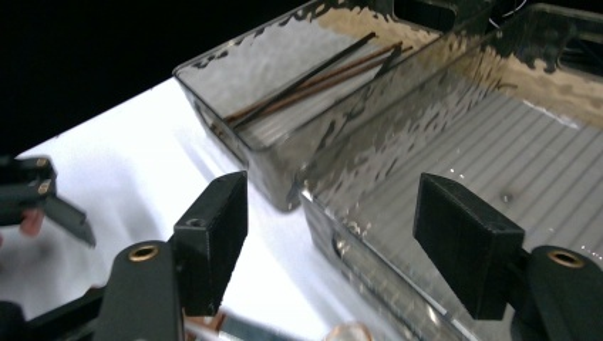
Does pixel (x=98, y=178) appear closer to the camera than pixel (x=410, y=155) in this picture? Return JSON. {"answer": false}
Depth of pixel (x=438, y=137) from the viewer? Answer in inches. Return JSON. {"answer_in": 10.9}
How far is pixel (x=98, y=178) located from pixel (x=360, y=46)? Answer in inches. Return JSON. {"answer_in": 13.3}
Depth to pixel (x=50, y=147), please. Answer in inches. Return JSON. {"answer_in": 14.5}
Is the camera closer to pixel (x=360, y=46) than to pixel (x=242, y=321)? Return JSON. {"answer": false}
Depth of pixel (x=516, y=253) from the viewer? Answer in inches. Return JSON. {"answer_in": 2.6}
